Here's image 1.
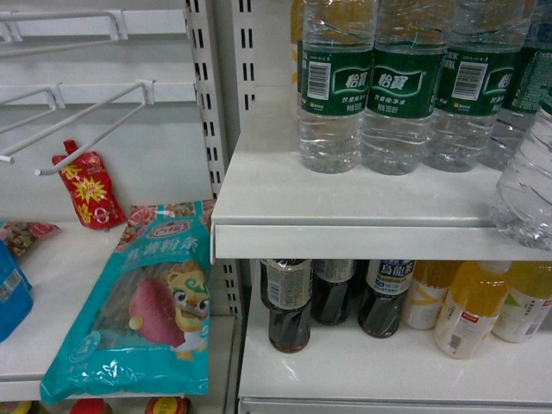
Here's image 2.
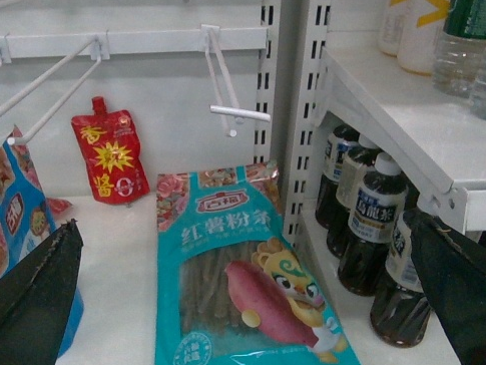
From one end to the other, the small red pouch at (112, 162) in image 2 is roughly 18 cm.
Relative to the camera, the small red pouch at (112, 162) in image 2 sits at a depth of 63 cm.
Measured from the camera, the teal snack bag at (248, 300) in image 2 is 43 cm away.
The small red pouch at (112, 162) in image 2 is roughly 9 cm across.
